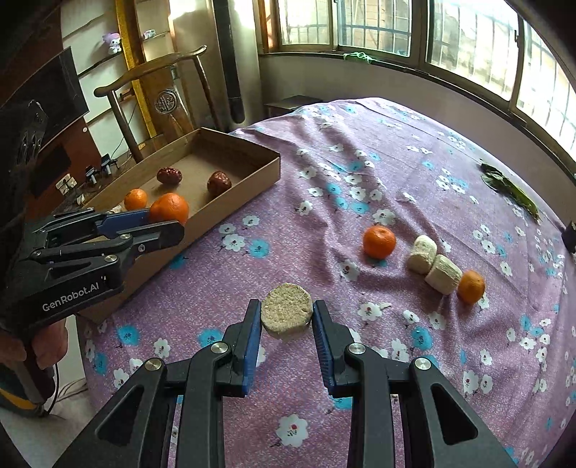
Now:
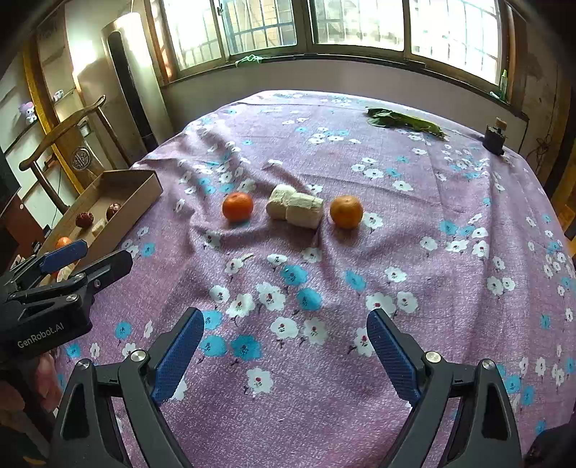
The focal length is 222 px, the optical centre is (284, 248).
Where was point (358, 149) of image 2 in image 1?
[477, 212]
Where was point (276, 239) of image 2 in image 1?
[409, 292]
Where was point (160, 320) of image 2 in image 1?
[276, 351]
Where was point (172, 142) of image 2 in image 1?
[284, 120]
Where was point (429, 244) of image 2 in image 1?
[511, 335]
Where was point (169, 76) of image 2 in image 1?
[270, 46]
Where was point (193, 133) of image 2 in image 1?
[309, 119]
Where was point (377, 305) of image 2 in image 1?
[467, 381]
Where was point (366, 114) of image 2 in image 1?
[480, 167]
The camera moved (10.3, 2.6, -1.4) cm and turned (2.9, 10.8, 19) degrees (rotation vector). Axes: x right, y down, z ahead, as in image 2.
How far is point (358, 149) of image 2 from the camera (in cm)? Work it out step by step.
Match in image 1: (477, 212)
Lens distortion: too large to triangulate
Estimated depth: about 31.4 cm
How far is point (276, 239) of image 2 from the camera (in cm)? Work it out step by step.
Match in image 1: (409, 292)
Lens distortion: too large to triangulate
Estimated depth: about 22.0 cm
